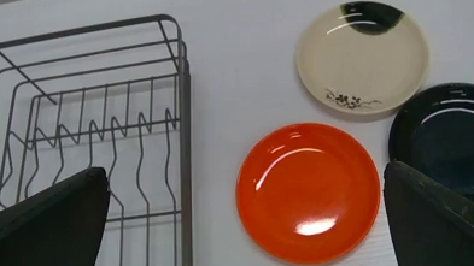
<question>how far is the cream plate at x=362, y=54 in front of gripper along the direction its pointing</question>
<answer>Approx. 33.4 cm.</answer>
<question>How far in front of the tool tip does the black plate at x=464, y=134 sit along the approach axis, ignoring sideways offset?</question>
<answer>The black plate at x=464, y=134 is 22.5 cm ahead.</answer>
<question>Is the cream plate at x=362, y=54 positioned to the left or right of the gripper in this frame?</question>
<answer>From what I can see, right.</answer>
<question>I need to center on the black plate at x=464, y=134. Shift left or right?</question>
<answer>Right, that's it.</answer>
